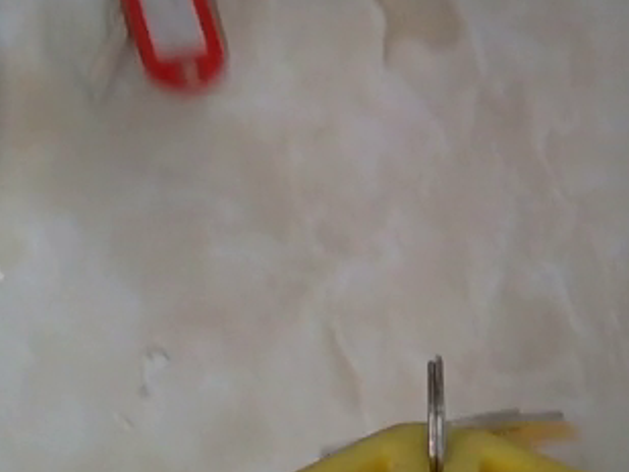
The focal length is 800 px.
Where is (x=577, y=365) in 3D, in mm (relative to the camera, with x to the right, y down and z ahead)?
(72, 36, 217)

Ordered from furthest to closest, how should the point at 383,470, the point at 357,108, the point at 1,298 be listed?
the point at 357,108 > the point at 1,298 > the point at 383,470

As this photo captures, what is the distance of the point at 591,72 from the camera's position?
24.1 cm

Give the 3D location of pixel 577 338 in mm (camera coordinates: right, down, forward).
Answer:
(73, 29, 218)

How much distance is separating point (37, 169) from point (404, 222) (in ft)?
0.317

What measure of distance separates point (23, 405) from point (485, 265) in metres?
0.121

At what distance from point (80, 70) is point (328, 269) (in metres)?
0.087

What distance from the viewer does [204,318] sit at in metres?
0.212

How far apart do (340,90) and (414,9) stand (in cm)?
3.7

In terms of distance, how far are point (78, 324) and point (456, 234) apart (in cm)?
10.0

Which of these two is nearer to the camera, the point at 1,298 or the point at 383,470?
the point at 383,470

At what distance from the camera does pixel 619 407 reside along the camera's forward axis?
0.705 ft

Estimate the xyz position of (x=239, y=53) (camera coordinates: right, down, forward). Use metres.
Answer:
(-0.021, -0.052, 0.231)

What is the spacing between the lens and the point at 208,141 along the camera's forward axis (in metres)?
0.224

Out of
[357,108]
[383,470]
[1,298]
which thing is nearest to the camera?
[383,470]

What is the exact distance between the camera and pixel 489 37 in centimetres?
24.0

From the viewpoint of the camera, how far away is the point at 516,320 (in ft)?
0.716

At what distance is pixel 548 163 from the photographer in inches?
9.11

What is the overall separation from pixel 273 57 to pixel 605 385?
13.2 centimetres

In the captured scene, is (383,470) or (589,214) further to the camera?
(589,214)

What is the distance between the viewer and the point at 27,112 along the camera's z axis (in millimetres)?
221

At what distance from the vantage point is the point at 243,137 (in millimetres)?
225

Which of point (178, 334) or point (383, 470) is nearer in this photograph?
point (383, 470)
